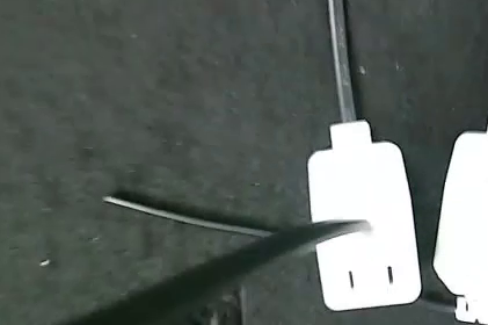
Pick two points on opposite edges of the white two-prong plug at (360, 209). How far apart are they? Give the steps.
Physical span: about 5.8 cm
Opposite edges: (349, 123), (374, 307)
Apparent span = sqrt((374 - 349)^2 + (307 - 123)^2) = 186 px
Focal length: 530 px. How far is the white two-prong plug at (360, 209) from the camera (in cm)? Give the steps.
Distance = focal length * physical span / apparent span = 530 * 5.8 / 186 = 16.5 cm
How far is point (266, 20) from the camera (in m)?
0.161
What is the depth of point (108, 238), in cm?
18.5
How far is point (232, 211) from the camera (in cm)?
17.9
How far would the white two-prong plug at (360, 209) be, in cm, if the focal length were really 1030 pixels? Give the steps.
Distance = focal length * physical span / apparent span = 1030 * 5.8 / 186 = 32.1 cm
